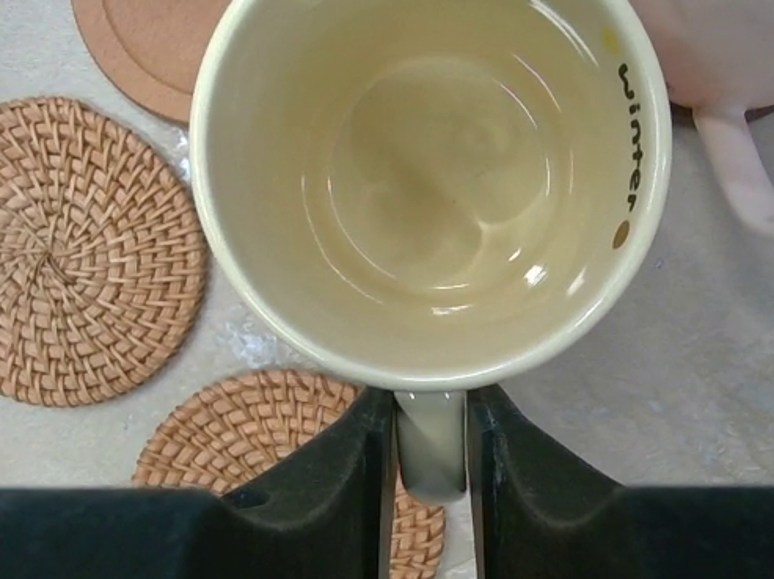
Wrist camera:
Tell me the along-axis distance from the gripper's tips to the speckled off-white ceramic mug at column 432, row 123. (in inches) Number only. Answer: 2.3
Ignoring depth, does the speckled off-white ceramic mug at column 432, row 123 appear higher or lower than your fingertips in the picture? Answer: Higher.
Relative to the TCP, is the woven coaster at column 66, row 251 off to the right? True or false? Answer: False.
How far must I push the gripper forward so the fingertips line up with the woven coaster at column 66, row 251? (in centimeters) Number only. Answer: 5.8
